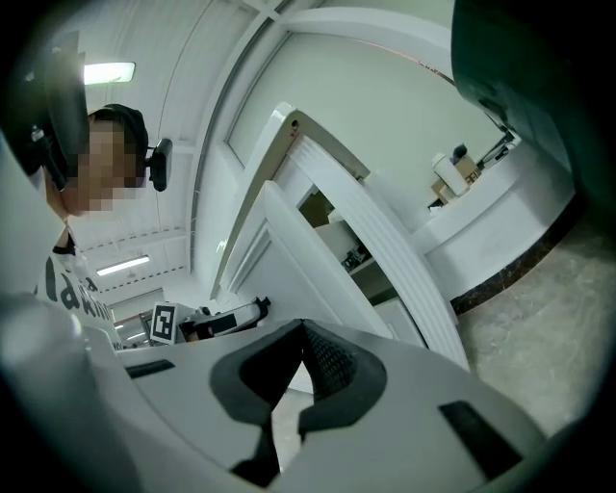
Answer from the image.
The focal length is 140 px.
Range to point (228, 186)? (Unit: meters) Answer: The estimated depth of point (228, 186) from the camera is 1.347 m.
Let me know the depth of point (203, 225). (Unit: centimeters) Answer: In this image, the depth of point (203, 225) is roughly 216.8 cm.
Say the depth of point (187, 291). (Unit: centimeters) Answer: The range from the camera to point (187, 291) is 343.9 cm.
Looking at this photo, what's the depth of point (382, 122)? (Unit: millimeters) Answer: In this image, the depth of point (382, 122) is roughly 620 mm.
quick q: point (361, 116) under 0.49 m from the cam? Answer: No
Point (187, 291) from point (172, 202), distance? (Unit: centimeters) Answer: The estimated distance from point (172, 202) to point (187, 291) is 272.5 cm.
